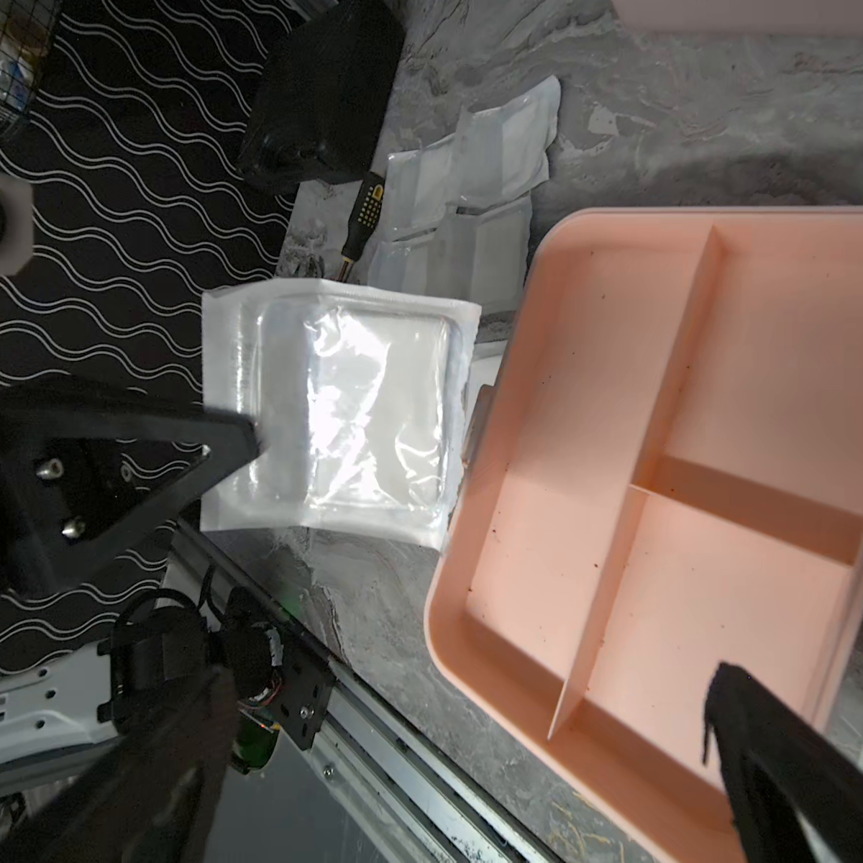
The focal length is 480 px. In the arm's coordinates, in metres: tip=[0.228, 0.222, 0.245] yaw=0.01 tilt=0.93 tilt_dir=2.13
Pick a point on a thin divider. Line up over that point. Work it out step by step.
Thin divider: at (712, 253)
Going straight down, the gripper lands at: (665, 637)
Gap right in the image ≈ 0.037 m
Gap up in the image ≈ 0.145 m
Image right, in the arm's axes = (cos(yaw), sin(yaw)) = (cos(0.01), sin(0.01)) = (1.000, 0.010)
Image up, in the arm's axes = (-sin(yaw), cos(yaw)) = (-0.010, 1.000)
Move = gap right × image right + gap up × image up = 0.037 × (1.000, 0.010) + 0.145 × (-0.010, 1.000) = (0.036, 0.145) m
New position = tip + move = (0.228, 0.222) + (0.036, 0.145) = (0.264, 0.367) m
Length of the move = √(0.036² + 0.145²) = 0.149 m
Lined up to begin with (within 0.02 m)? 0.149 ≥ 0.02, so no
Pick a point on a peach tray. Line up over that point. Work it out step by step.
Peach tray: at (731, 346)
Going straight down, the gripper lands at: (665, 637)
Gap right in the image ≈ 0.039 m
Gap up in the image ≈ 0.108 m
Image right, in the arm's axes = (cos(yaw), sin(yaw)) = (cos(0.01), sin(0.01)) = (1.000, 0.010)
Image up, in the arm's axes = (-sin(yaw), cos(yaw)) = (-0.010, 1.000)
Move = gap right × image right + gap up × image up = 0.039 × (1.000, 0.010) + 0.108 × (-0.010, 1.000) = (0.038, 0.108) m
New position = tip + move = (0.228, 0.222) + (0.038, 0.108) = (0.266, 0.330) m
Length of the move = √(0.038² + 0.108²) = 0.114 m
Lined up to begin with (within 0.02 m)? 0.114 ≥ 0.02, so no
